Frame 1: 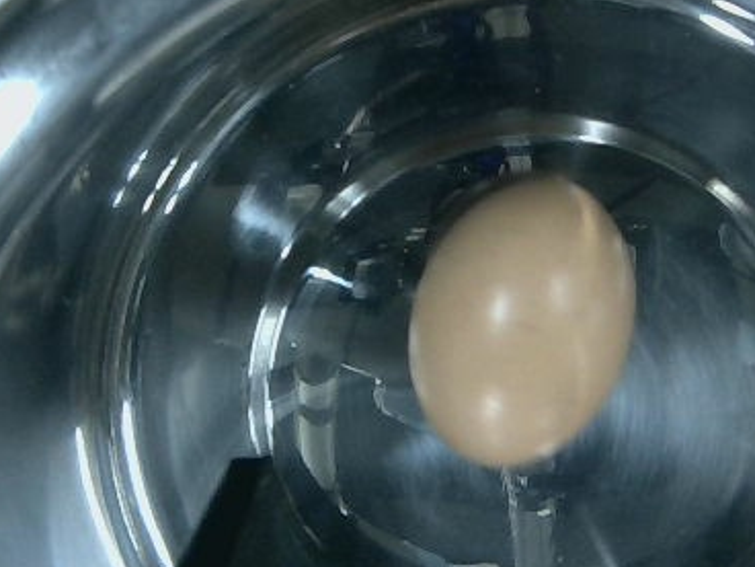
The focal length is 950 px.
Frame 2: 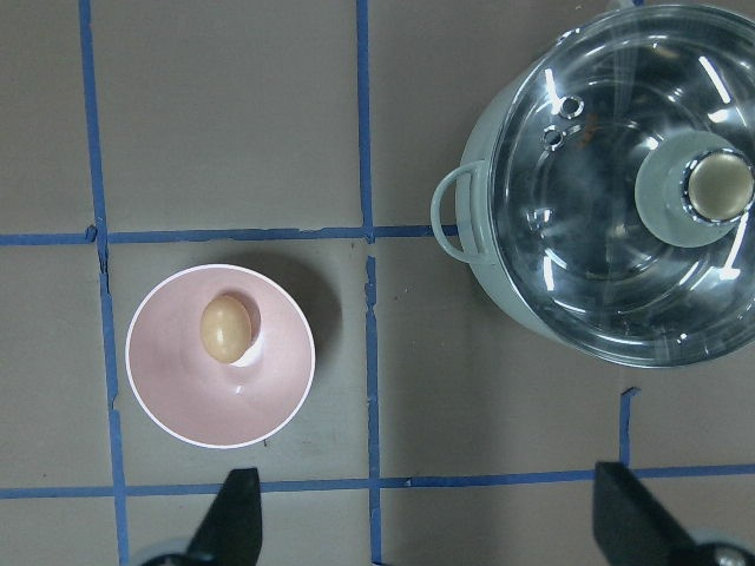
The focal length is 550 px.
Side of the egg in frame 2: left.
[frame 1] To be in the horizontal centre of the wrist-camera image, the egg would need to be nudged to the left.
